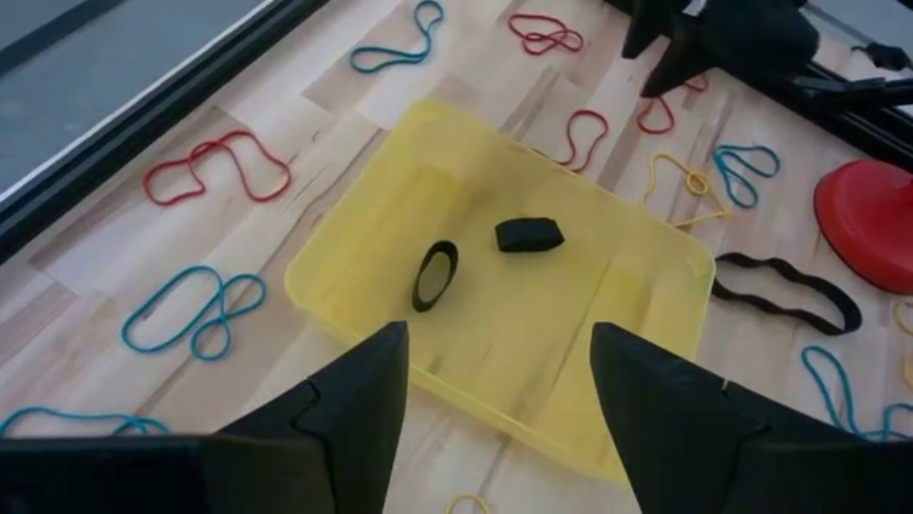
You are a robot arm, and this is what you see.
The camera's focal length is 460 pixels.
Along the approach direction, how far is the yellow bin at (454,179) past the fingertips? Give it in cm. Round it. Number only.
30
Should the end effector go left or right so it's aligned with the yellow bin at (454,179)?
left
